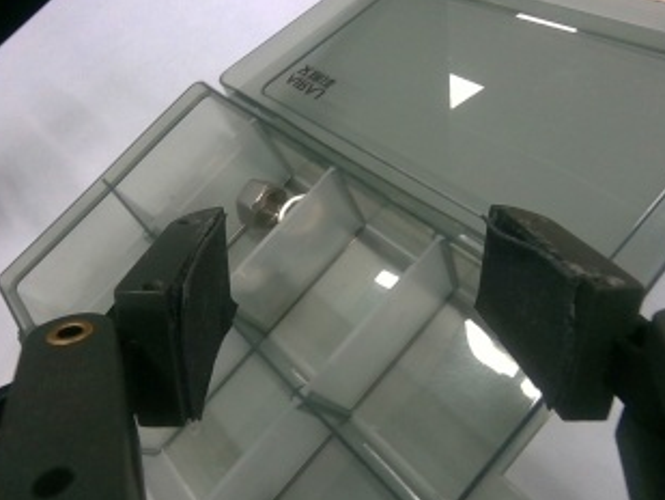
[request] Tell me the distance from the camera to the surface at (616, 63). Reply in plain English.
[reply] Looks like 19.5 cm.
[request] How far is the surface at (468, 26) from where the picture was taken? Reply in plain English.
[reply] The camera is 23.2 cm from the surface at (468, 26).
[request] Tell me: the surface at (194, 447) or the surface at (145, 292), which is nearer the camera? Reply in plain English.
[reply] The surface at (145, 292) is closest.
[request] If you measured from the camera, would the surface at (442, 175) or the surface at (399, 373) be closer? Reply in plain English.
[reply] Should be the surface at (399, 373).
[request] For this image, determine the depth of the surface at (289, 332). Reply in plain English.
[reply] It's roughly 18.9 cm from the lens.
[request] Can you estimate how far the surface at (616, 63) is from the surface at (442, 175)? Reply in plain English.
[reply] It's about 8.5 cm.
